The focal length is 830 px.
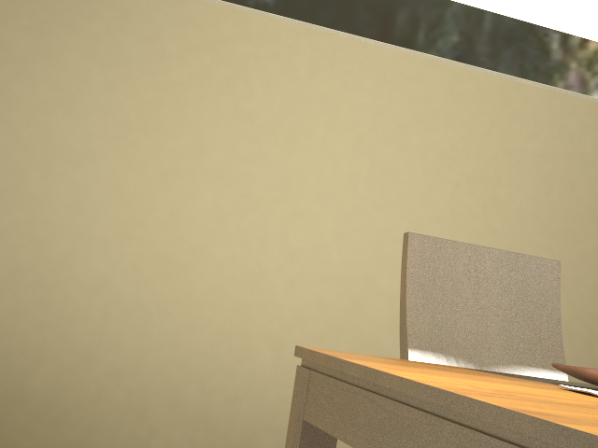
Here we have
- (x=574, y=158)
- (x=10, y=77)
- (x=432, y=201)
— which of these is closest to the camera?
(x=10, y=77)

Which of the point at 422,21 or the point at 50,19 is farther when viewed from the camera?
the point at 422,21

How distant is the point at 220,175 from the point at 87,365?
3.48 feet

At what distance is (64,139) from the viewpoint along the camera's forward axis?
3.71 m

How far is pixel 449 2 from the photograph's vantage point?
4478mm

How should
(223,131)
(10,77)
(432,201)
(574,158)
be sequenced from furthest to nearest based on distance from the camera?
(574,158) → (432,201) → (223,131) → (10,77)

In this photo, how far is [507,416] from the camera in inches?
27.6

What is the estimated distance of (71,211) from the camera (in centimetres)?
370

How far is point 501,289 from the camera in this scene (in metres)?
1.60

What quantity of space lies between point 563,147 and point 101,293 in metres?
2.57

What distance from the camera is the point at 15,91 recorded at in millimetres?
3656

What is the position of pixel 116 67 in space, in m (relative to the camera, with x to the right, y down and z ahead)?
(-0.83, -0.71, 3.80)

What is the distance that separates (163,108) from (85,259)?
2.56 ft

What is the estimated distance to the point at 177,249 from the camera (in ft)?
12.6

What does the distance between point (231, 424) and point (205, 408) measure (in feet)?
0.49

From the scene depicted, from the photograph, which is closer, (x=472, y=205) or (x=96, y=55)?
(x=96, y=55)

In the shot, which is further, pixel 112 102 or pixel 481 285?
pixel 112 102

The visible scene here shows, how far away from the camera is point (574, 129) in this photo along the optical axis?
14.9ft

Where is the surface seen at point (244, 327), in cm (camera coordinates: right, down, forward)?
(-26, 49, 392)

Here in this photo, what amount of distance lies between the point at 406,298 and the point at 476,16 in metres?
3.36

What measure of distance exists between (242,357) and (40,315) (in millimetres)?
941

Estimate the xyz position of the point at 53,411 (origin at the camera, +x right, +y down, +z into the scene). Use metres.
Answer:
(-1.08, 0.83, 3.64)

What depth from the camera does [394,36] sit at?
4.37 meters
